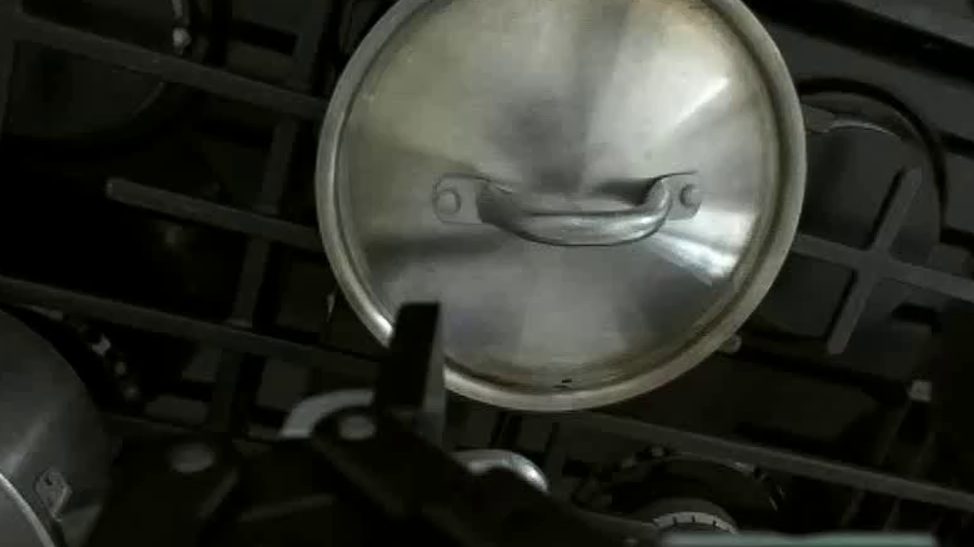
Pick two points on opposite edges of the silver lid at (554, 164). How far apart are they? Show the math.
Actual size: about 19.5 cm
Edges: (366, 34), (757, 306)
Apparent size = sqrt((757 - 366)^2 + (306 - 34)^2) = 476 px
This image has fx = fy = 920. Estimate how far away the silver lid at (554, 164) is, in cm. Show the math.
Distance = focal length * actual size / apparent size = 920 * 19.5 / 476 = 37.7 cm
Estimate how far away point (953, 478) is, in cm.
45.6
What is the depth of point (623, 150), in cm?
35.7
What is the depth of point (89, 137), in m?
0.373
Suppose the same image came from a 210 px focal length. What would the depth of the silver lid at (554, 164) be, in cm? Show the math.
Distance = focal length * actual size / apparent size = 210 * 19.5 / 476 = 8.6 cm
